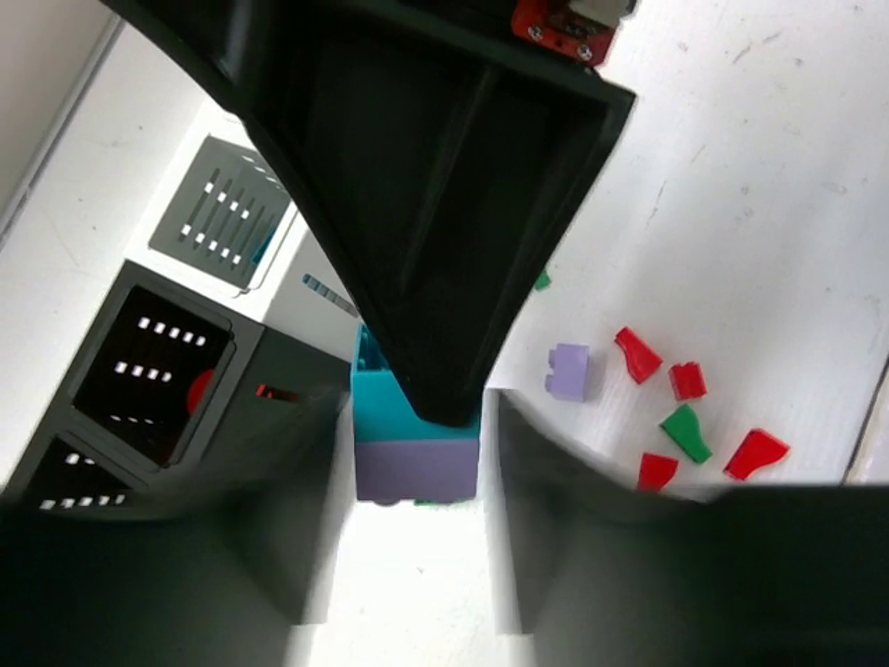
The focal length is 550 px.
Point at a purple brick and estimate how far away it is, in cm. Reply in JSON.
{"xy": [418, 466], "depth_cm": 13.8}
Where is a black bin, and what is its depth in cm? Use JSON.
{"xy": [152, 360], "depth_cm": 33.7}
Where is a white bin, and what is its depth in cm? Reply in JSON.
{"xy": [222, 223], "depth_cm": 34.9}
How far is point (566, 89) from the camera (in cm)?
8.7
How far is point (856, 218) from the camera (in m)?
0.338
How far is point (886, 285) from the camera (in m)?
0.326
